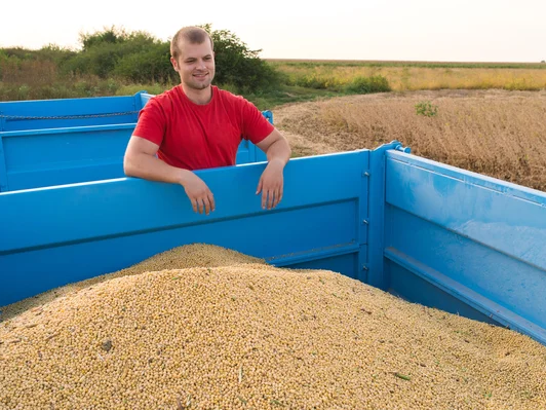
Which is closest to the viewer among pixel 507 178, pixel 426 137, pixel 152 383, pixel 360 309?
pixel 152 383

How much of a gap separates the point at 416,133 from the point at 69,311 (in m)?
11.1

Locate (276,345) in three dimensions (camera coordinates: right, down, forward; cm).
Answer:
(1, 47, 179)

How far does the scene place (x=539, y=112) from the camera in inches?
519

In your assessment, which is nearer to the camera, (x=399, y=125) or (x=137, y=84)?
(x=399, y=125)

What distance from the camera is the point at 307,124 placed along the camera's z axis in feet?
50.5

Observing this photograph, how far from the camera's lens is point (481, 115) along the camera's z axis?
43.3 feet

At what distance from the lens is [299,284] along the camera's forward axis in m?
2.23

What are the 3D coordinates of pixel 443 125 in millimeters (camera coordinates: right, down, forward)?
(3846, -1780, 12077)

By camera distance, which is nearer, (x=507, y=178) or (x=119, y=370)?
(x=119, y=370)

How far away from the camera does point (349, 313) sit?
212 centimetres

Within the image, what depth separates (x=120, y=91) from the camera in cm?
1852

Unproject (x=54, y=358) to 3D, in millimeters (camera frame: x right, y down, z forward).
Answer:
(-692, 485, 1686)

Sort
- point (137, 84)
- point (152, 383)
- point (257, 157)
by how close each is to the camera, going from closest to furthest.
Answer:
point (152, 383) < point (257, 157) < point (137, 84)

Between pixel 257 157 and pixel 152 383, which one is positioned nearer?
pixel 152 383

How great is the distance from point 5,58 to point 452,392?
2646 centimetres

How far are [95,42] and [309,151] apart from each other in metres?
24.3

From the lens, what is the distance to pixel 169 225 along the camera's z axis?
2547 millimetres

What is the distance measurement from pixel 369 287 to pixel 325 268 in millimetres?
428

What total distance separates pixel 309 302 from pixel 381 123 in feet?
40.1

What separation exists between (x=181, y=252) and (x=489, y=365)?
1.38 metres

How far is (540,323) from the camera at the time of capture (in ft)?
7.12

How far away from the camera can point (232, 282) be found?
205cm
